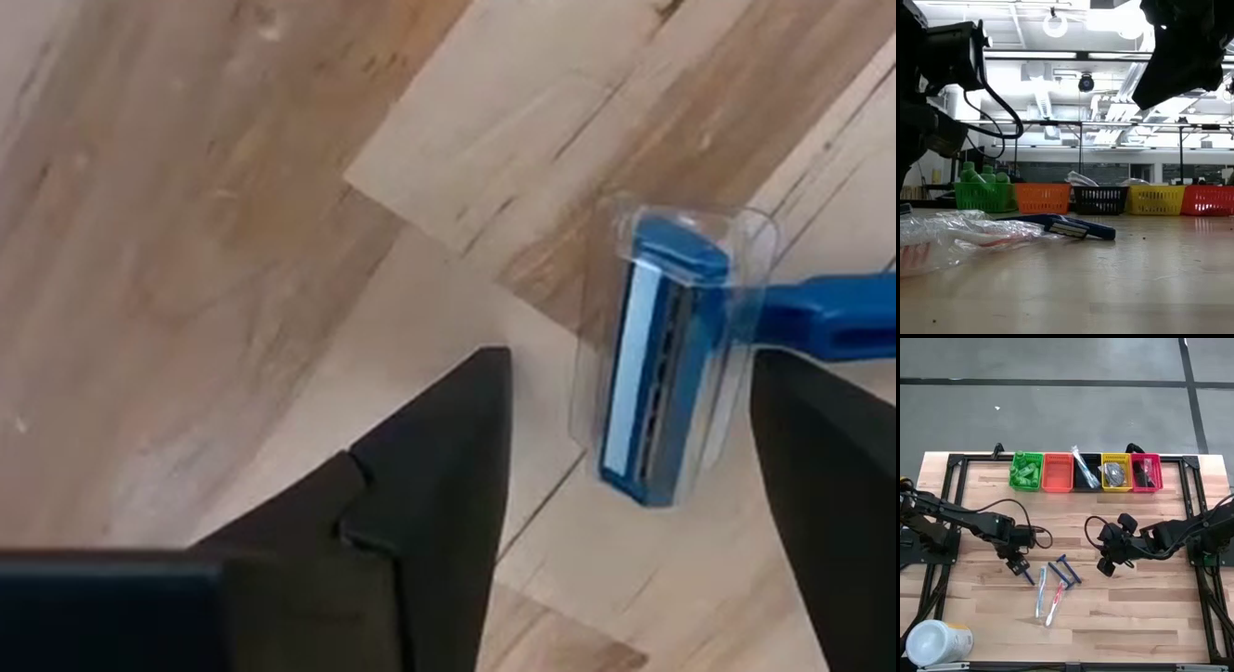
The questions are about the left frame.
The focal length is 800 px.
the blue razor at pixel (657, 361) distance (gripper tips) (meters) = 0.015
